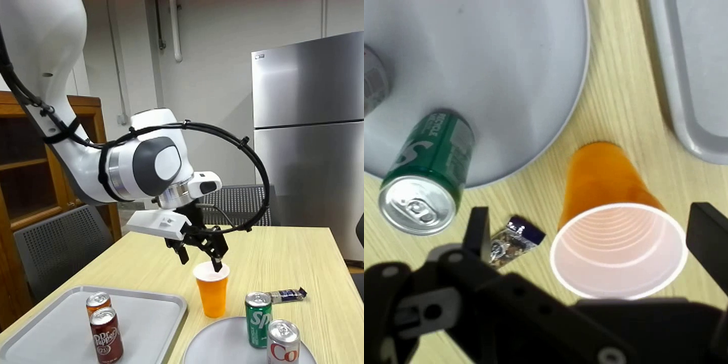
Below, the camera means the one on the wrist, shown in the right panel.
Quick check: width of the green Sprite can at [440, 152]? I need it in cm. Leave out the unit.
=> 5.3
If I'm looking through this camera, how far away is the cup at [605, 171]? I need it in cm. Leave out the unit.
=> 28.9
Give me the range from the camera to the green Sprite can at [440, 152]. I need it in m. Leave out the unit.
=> 0.270
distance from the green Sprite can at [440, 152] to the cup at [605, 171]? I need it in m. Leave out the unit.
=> 0.127
